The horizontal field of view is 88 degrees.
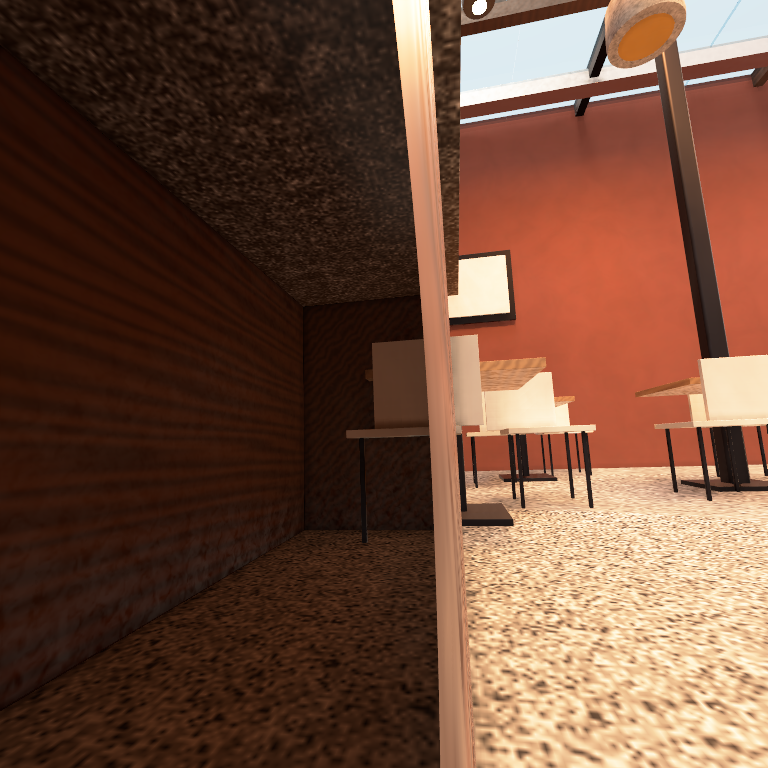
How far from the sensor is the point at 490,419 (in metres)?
2.532

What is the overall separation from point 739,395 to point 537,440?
2528 millimetres

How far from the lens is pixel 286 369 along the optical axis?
67.06 inches

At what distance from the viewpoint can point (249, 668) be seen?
0.686m

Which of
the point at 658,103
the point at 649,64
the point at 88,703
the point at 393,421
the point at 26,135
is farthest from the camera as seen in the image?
the point at 658,103

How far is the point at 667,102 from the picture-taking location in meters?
3.026

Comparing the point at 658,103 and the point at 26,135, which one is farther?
the point at 658,103

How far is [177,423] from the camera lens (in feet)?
3.333

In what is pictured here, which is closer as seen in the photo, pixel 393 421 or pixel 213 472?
pixel 213 472

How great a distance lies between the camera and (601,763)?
18.15 inches

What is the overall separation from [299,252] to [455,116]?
0.726 m

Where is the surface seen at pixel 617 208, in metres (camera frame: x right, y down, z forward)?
(2.849, -2.141, 4.837)

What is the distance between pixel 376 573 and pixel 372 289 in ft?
3.747

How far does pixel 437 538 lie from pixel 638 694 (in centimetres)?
80.5

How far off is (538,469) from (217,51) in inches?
184.87

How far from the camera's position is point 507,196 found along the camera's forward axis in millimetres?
5107

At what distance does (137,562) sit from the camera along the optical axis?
34.04 inches

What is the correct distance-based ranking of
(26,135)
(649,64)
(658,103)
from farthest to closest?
(658,103)
(649,64)
(26,135)

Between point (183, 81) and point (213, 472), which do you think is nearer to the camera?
point (183, 81)

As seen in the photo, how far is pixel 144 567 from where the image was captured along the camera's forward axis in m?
0.883

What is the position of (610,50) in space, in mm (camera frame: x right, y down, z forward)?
(1554, -2288, 2720)

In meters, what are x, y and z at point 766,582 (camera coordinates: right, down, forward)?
(0.949, 0.493, 0.984)

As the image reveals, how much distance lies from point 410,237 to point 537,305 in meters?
3.985
